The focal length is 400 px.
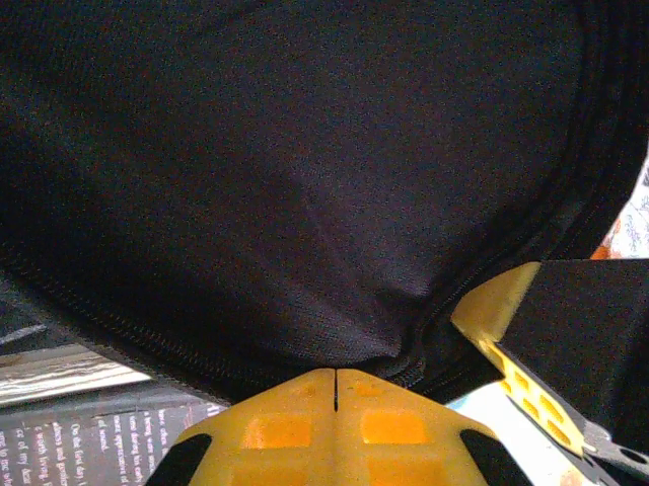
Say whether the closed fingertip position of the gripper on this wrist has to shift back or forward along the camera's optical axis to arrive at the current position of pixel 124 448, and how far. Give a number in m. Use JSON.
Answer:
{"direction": "forward", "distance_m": 0.091}

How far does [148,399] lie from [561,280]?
18.2 centimetres

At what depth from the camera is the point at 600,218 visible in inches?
7.58

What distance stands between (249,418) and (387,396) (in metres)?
0.03

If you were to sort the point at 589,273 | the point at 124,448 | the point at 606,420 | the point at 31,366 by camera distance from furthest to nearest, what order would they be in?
the point at 124,448 > the point at 31,366 > the point at 589,273 > the point at 606,420

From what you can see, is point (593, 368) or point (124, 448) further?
point (124, 448)

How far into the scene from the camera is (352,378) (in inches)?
3.33

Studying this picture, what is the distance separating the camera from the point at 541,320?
0.12 m

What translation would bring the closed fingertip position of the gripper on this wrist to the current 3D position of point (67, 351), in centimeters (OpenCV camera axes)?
(-11.5, 1.3, 7.6)

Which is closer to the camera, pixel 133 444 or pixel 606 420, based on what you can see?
pixel 606 420

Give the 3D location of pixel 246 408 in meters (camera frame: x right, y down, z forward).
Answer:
(-0.015, 0.030, 0.072)

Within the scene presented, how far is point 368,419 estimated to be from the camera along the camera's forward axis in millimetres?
71

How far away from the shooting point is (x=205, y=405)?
19.8cm

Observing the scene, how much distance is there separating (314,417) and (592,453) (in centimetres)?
9.6

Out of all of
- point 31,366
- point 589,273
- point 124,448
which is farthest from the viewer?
point 124,448

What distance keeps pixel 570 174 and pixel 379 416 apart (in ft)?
0.62

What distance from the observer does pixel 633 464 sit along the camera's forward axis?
0.333ft

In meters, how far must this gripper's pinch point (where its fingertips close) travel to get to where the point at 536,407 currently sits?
0.08

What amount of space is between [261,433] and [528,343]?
8.9 cm

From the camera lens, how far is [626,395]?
0.337 ft

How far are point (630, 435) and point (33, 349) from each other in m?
0.21

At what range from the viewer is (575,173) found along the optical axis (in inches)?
7.95

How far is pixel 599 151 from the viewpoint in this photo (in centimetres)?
19.9

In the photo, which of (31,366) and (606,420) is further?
(31,366)

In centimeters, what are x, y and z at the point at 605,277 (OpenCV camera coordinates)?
(8.8, 1.1, 12.3)

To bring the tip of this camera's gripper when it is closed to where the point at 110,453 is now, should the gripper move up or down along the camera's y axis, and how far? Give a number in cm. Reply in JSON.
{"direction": "down", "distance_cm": 6.3}

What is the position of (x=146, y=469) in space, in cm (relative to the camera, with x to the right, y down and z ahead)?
(-8.8, 11.0, 19.0)
